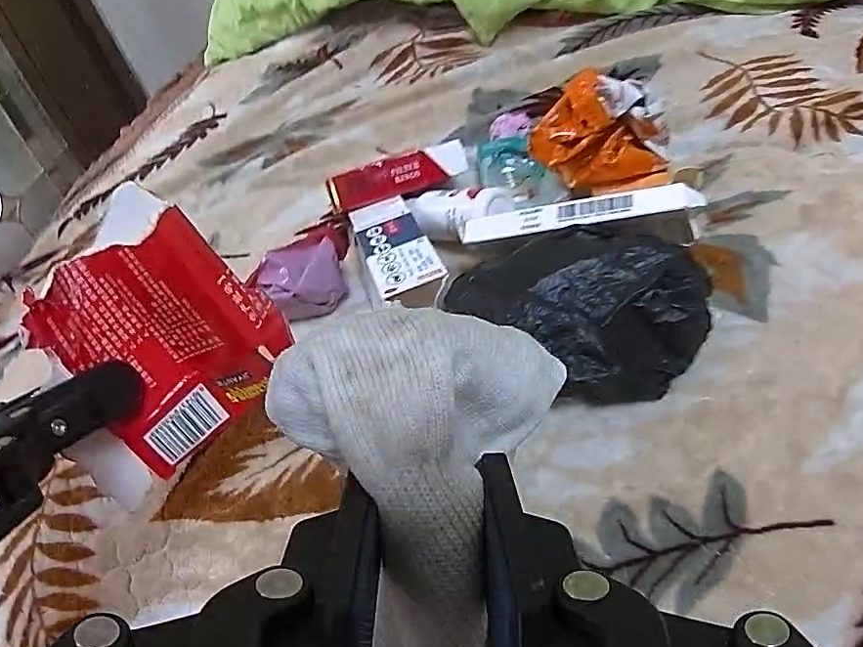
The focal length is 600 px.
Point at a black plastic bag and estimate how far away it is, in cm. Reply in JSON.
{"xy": [590, 306], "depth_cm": 23.4}
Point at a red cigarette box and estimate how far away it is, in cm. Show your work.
Location: (385, 179)
Endpoints: (328, 194), (467, 157)
Size in pixels = sqrt((467 - 328)**2 + (194 - 157)**2) = 144 px
True size ~ 8.9 cm
Depth = focal length * true size / size in pixels = 600 * 8.9 / 144 = 37.1 cm
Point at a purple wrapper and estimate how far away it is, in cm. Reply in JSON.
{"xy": [302, 277], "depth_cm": 31.8}
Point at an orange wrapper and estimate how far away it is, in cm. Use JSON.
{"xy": [590, 135], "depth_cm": 29.9}
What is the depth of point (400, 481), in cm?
10.8
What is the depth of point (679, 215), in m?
0.246
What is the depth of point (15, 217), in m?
0.889
